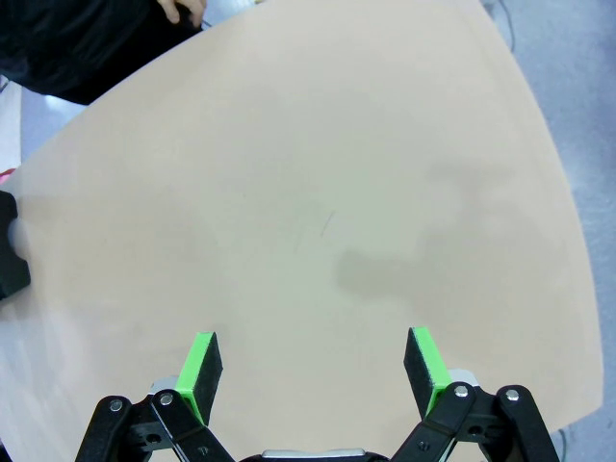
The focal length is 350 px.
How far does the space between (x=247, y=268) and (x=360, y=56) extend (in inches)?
10.01

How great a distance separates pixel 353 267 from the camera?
33.7 cm

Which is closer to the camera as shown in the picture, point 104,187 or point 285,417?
point 285,417

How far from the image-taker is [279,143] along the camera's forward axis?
35.1cm

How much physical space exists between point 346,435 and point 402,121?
1.104 ft

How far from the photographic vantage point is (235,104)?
361mm

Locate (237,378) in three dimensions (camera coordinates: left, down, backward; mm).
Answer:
(79, 157, -365)

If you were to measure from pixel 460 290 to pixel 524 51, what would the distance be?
4.385 ft

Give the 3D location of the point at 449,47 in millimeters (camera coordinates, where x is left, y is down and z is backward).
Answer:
(-150, -203, -312)

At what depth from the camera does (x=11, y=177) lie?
45.7cm

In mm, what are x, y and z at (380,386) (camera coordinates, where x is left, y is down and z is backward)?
(-75, 152, -333)

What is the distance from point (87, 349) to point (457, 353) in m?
0.48

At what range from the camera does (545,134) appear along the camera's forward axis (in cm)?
29.2

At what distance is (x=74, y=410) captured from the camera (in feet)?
1.41

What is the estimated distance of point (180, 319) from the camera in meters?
0.38

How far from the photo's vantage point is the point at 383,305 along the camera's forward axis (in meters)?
0.33

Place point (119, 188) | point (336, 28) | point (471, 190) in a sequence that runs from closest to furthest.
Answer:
1. point (471, 190)
2. point (336, 28)
3. point (119, 188)

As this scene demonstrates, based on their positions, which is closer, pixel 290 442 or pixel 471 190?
pixel 471 190

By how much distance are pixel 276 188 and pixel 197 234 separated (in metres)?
0.10

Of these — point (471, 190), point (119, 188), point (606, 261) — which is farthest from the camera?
point (606, 261)

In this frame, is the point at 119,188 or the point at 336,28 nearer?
the point at 336,28

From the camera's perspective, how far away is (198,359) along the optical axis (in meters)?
0.11

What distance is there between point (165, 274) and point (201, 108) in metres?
0.20
